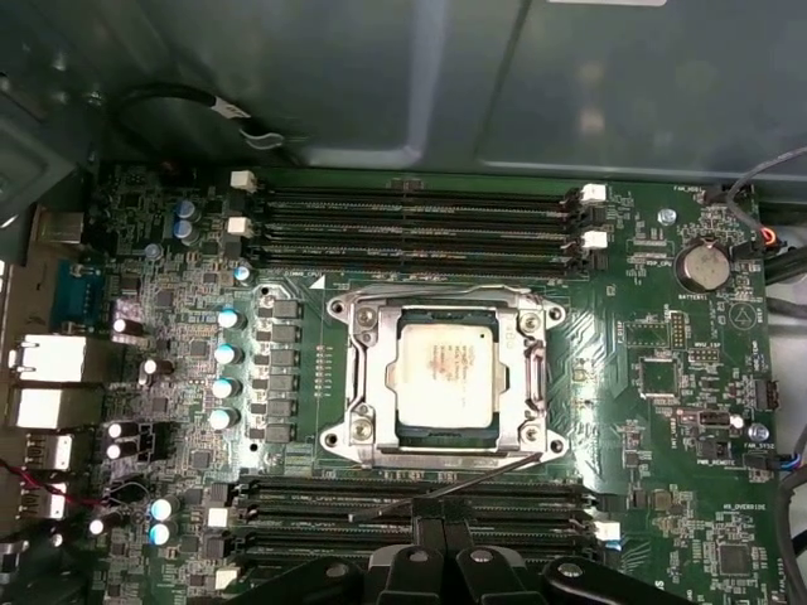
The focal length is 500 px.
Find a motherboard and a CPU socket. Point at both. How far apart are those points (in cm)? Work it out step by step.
Motherboard: at (346, 340), depth ≈ 21.3 cm
CPU socket: at (447, 383), depth ≈ 20.4 cm
Gap across the image ≈ 4.5 cm
Depth gap = 21.3 − 20.4 = 0.9 cm
Distance = √(gap across the image² + depth gap²) = √(4.5² + 0.9²) = 4.6 cm
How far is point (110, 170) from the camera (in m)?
0.223
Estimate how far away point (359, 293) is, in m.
0.216
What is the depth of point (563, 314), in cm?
21.6
